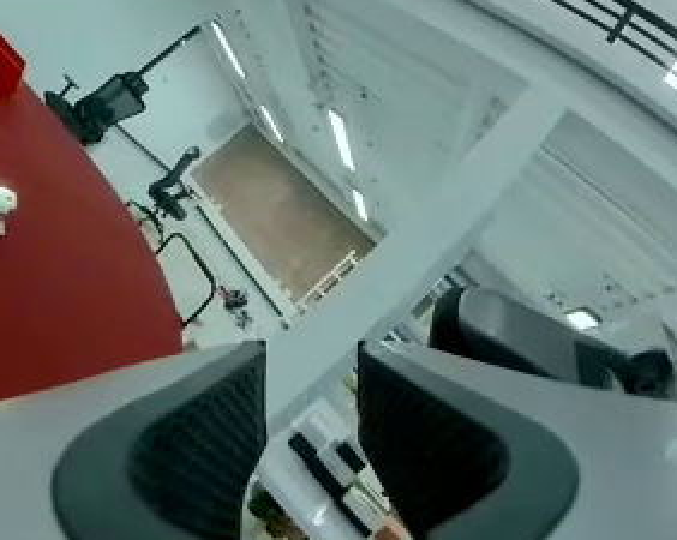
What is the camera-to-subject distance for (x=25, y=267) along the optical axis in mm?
387

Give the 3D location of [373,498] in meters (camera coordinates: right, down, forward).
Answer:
(0.178, 1.137, 1.747)

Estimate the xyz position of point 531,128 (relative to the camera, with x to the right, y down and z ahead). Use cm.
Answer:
(90.3, -60.9, 147.8)

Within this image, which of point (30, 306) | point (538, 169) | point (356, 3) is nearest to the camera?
point (30, 306)

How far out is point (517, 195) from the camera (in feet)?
9.52

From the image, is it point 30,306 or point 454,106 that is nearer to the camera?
point 30,306

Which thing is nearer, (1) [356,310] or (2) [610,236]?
(1) [356,310]

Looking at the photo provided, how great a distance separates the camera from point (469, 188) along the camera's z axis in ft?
4.77

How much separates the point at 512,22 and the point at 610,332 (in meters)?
3.19

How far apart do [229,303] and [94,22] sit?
379.0 centimetres

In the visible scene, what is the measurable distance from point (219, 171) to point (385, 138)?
434.0cm

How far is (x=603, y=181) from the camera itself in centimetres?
196.7

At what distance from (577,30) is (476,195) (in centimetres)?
116.9

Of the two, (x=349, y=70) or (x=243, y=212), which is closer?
(x=349, y=70)

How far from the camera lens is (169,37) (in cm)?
332.4

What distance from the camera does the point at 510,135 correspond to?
4.875 feet

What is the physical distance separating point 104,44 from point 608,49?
4406 mm

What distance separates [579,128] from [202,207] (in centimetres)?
664.0

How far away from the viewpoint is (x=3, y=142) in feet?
1.53

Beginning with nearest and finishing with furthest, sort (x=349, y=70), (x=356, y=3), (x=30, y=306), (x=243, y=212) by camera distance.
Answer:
(x=30, y=306), (x=356, y=3), (x=349, y=70), (x=243, y=212)

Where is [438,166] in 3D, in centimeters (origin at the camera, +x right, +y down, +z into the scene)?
(106.2, -105.1, 364.0)

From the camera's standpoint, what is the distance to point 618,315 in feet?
10.00

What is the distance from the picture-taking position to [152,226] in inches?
180.21
